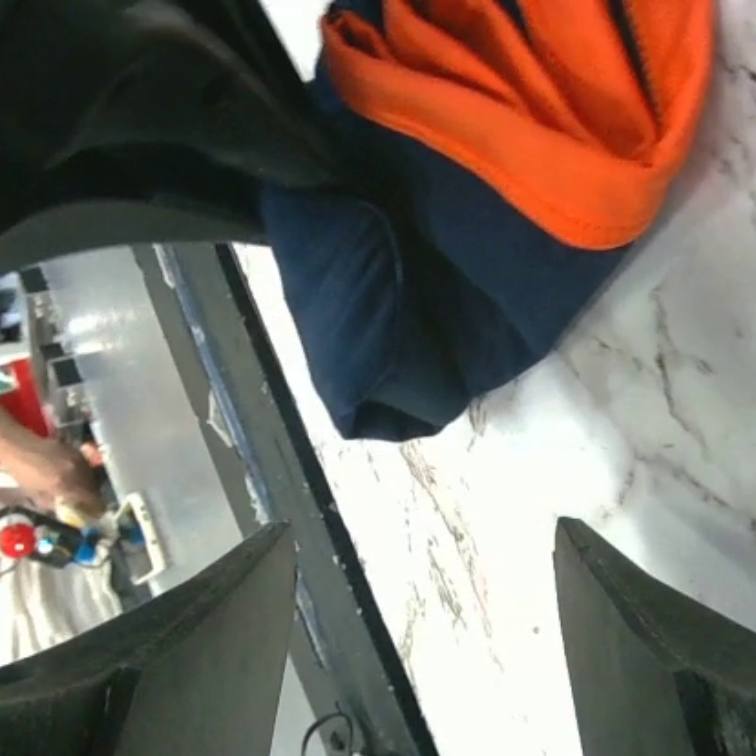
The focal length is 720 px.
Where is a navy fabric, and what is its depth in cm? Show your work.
Position in the image: (430, 293)
Endpoints: (261, 207), (526, 368)
Apparent size = √((526 − 261)² + (368 − 207)²) = 310 px
Physical size ≈ 7.5 cm
Depth = focal length × physical size ÷ apparent size = 720 × 7.5 ÷ 310 = 17.4 cm
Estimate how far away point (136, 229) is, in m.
0.147
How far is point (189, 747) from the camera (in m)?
0.087
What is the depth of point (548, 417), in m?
0.181
